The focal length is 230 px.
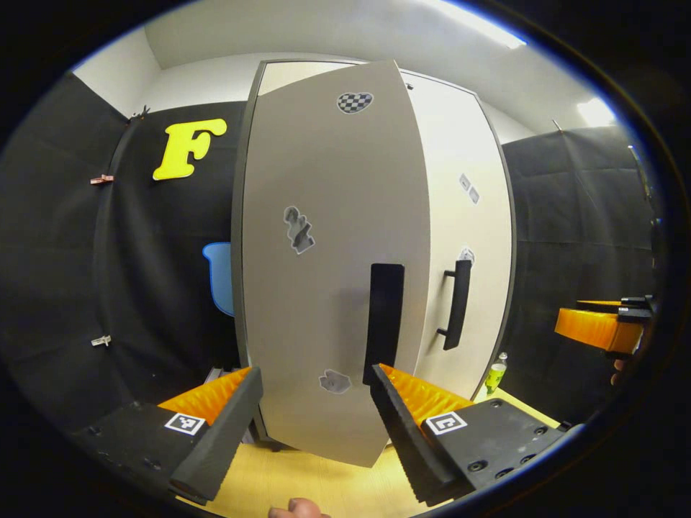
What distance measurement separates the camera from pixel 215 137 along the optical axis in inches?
28.68

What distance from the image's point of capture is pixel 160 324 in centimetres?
65.6

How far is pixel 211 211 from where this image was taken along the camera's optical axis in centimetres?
75.2

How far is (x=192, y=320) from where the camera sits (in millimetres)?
731

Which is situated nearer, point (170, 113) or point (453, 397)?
point (453, 397)

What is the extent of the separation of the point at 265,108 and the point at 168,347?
99.5 centimetres

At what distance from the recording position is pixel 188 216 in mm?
715

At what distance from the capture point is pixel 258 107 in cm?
31.9

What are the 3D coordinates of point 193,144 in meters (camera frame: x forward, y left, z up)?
(0.690, 0.614, 0.552)

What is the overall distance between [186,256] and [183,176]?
369 millimetres

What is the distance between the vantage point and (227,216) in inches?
30.65

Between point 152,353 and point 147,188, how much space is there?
0.78m

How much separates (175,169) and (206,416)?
3.244 feet

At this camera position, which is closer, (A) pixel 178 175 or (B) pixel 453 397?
(B) pixel 453 397

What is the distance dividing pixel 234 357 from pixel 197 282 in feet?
1.29

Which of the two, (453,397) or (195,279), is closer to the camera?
(453,397)

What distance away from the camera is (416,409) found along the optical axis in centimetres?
8.5

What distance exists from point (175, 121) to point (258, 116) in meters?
0.79

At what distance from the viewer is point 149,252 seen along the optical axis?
640mm

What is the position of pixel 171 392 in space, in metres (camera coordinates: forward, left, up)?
(0.639, 0.756, -0.695)

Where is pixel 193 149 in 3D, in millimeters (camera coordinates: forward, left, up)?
(693, 609, 526)
